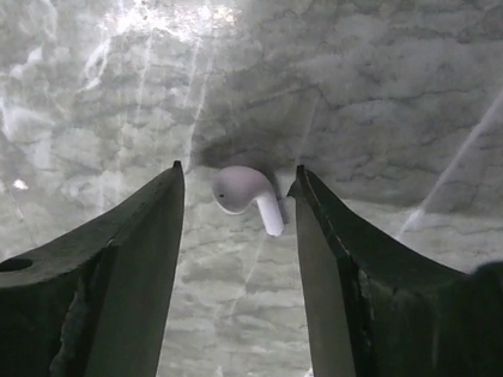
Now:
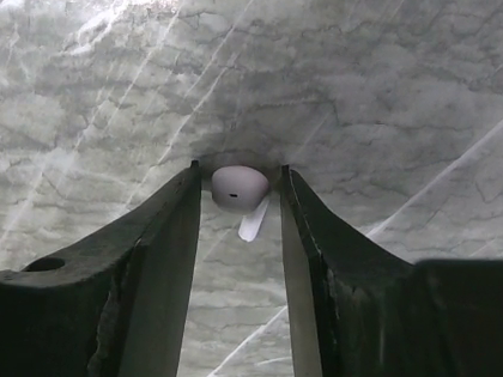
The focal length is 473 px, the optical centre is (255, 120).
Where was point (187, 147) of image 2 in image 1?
[202, 154]
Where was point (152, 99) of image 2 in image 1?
[159, 115]
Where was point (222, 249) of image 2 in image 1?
[268, 248]
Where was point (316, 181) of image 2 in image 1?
[332, 170]
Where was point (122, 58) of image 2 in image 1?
[124, 83]
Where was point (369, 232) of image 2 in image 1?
[408, 219]
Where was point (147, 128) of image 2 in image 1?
[165, 142]
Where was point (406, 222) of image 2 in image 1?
[446, 202]
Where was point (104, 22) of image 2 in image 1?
[100, 56]
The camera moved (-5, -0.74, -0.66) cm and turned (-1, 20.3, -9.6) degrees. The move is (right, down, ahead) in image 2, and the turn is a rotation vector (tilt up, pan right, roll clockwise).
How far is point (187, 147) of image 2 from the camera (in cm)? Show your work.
Match in image 1: (202, 154)
Lens distortion: small
With the camera's turn undone = (202, 154) rotated by (1, -20.3, 9.6) degrees = (13, 123)
Disparity in x = 13 - 187 = -174 px
Pixels from centre = 13 - 255 = -242 px
Depth = (focal length * move right - pixels from centre * move ahead) / disparity = (473 * (-5) - (-242) * (-0.66)) / (-174) = (-2365 - 159.72) / (-174) = -2524.72 / (-174) = 14.5 cm
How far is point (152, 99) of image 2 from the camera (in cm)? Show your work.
Match in image 1: (159, 115)
Lens distortion: small
With the camera's turn undone = (159, 115) rotated by (1, -20.3, 9.6) degrees = (-34, 71)
Disparity in x = -34 - 152 = -186 px
Pixels from centre = -34 - 255 = -289 px
Depth = (focal length * move right - pixels from centre * move ahead) / disparity = (473 * (-5) - (-289) * (-0.66)) / (-186) = (-2365 - 190.74) / (-186) = -2555.74 / (-186) = 13.7 cm
